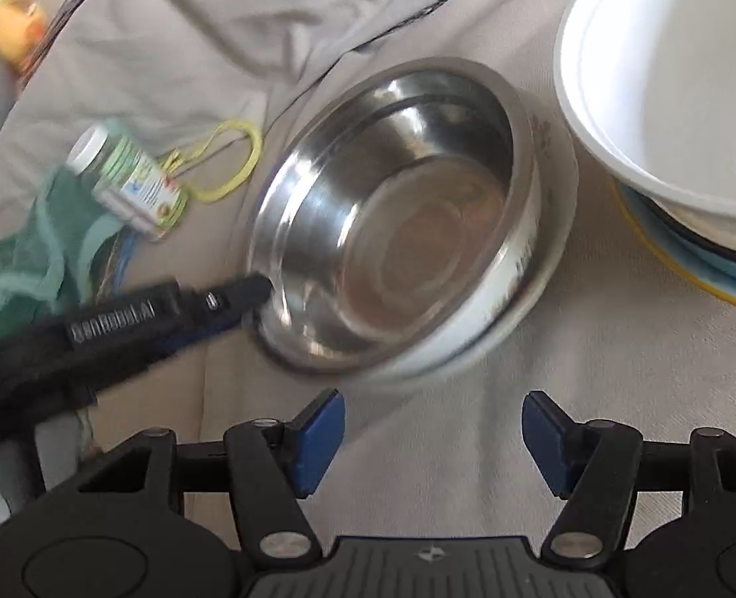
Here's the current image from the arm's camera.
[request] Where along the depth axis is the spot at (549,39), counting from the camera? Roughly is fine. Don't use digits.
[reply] two hundred ninety millimetres
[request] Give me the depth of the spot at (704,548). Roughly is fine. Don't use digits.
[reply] forty-seven millimetres
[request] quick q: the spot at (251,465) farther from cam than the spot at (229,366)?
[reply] nope
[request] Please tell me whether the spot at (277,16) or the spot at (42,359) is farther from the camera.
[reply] the spot at (277,16)
